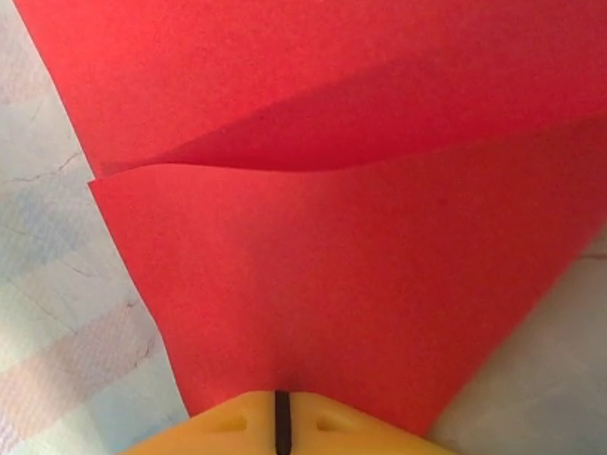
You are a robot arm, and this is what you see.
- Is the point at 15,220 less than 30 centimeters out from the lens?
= yep
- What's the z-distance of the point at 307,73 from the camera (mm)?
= 64
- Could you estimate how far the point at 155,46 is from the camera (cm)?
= 8.0
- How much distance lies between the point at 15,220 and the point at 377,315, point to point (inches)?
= 4.4
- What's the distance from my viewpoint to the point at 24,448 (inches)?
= 10.0
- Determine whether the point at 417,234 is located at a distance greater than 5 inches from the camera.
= nope
